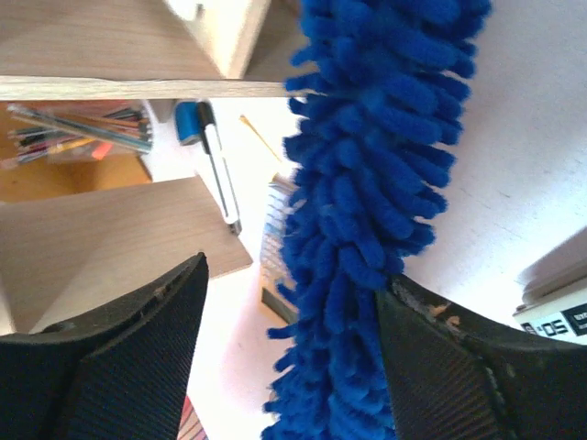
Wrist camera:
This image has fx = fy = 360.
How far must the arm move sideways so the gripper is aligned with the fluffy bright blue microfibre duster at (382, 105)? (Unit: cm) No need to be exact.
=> right: 3 centimetres
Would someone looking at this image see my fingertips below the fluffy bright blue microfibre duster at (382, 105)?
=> yes
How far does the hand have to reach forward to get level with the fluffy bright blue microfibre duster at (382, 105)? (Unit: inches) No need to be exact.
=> 1 inch
